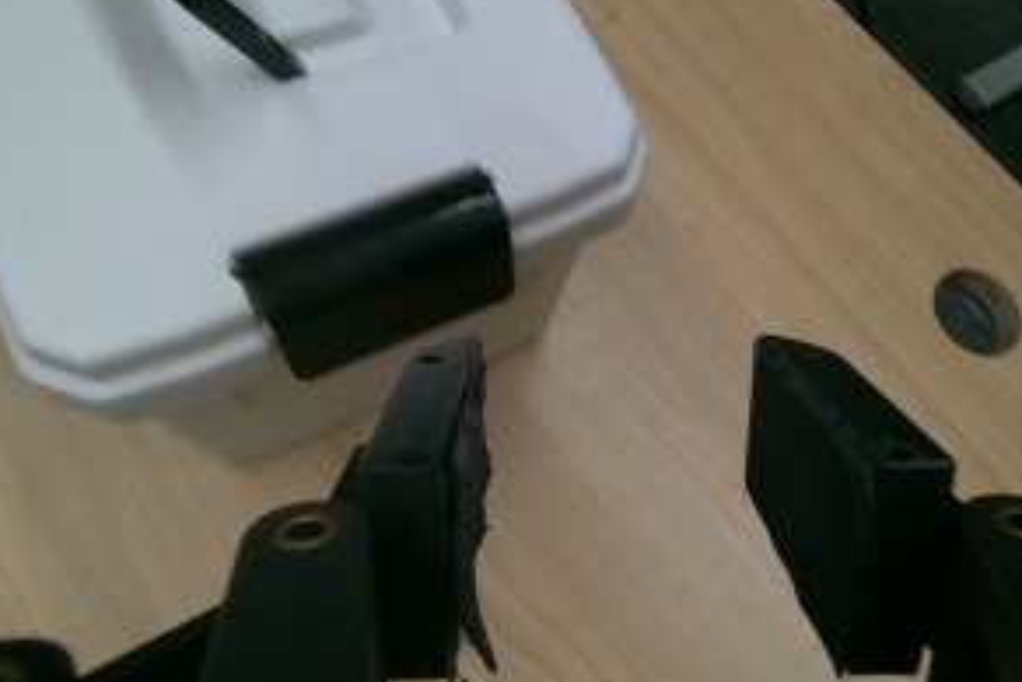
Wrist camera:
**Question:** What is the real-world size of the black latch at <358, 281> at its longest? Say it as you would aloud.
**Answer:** Six centimetres

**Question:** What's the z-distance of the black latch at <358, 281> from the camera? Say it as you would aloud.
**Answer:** Eighteen centimetres

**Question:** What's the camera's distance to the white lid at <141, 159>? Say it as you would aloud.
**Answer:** Twenty centimetres

